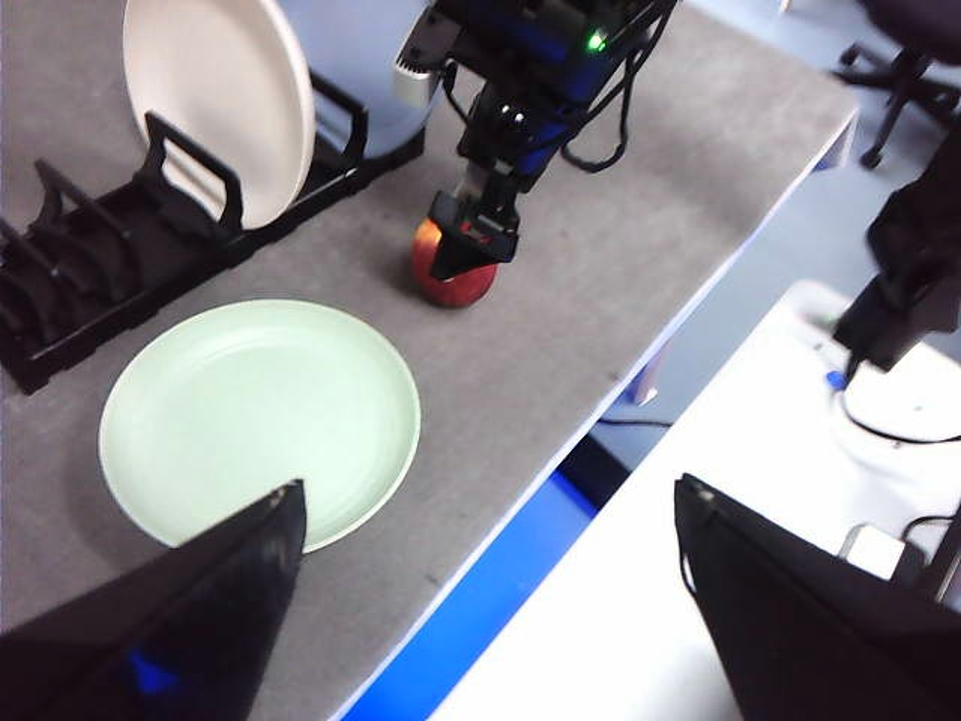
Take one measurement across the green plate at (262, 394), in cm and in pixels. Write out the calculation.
Physical size ~ 20.1 cm
Edge pixels: (103, 417), (418, 431)
Apparent size = sqrt((418 - 103)**2 + (431 - 417)**2) = 315 px
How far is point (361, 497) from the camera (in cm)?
44.8
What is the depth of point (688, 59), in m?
0.862
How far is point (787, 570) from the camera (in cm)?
9.3
